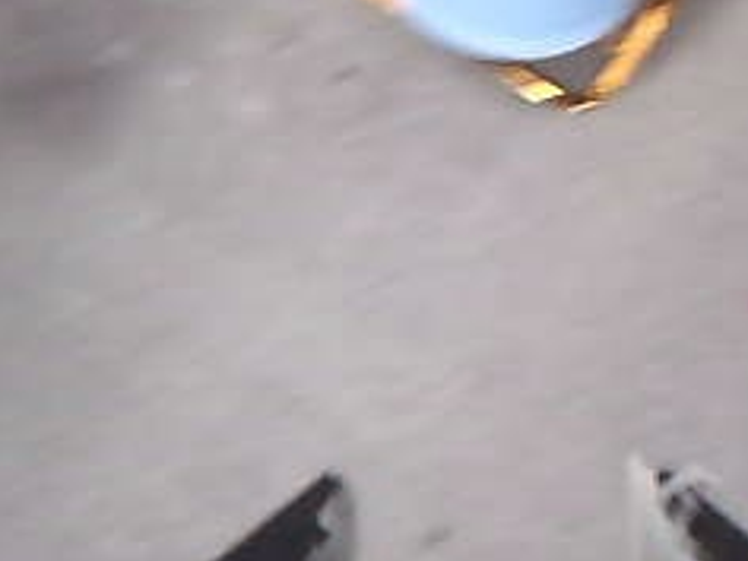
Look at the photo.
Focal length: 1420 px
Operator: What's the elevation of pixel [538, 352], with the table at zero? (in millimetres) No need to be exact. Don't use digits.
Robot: zero millimetres
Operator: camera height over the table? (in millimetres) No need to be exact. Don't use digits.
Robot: three hundred eighty-five millimetres
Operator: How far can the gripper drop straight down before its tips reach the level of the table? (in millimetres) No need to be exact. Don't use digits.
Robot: two hundred fifty-nine millimetres
